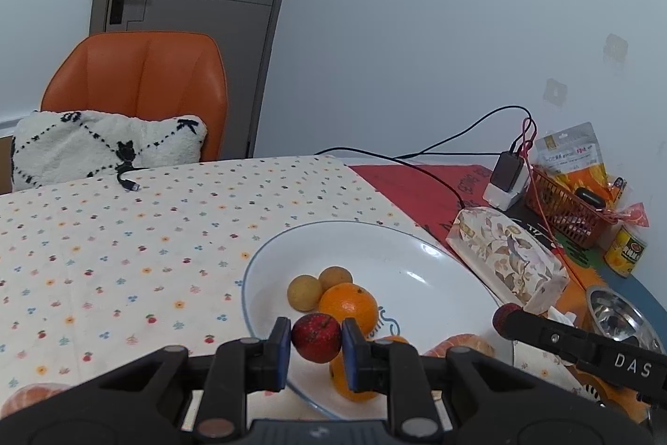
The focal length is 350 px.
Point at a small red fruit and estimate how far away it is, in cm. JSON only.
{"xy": [316, 337], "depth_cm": 13.8}
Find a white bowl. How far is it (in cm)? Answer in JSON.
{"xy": [415, 268], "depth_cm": 31.4}
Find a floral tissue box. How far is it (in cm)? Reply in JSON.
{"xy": [506, 253], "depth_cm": 33.1}
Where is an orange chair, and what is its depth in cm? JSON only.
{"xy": [144, 86], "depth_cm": 71.6}
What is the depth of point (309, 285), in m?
0.255
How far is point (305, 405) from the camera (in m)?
0.205
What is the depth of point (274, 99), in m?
1.608
